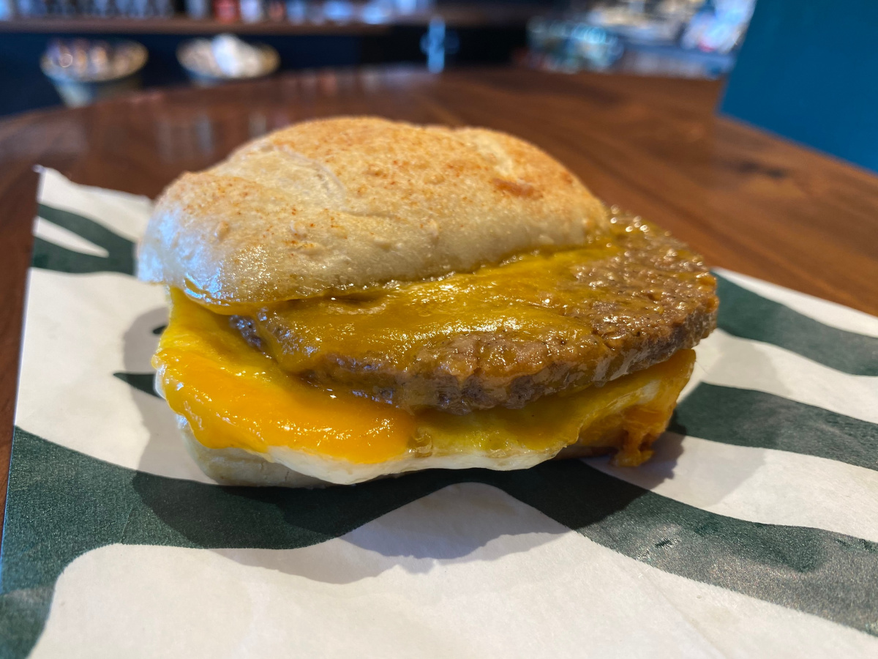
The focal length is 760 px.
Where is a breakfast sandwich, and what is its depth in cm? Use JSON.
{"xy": [411, 307], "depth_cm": 15.0}
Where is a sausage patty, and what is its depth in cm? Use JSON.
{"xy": [502, 326], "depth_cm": 14.5}
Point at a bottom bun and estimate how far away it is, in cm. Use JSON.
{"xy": [286, 475], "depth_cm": 14.8}
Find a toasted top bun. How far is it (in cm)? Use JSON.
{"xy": [360, 211], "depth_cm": 15.7}
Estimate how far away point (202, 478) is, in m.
0.151
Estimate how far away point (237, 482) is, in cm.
14.9
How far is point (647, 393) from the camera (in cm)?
15.5
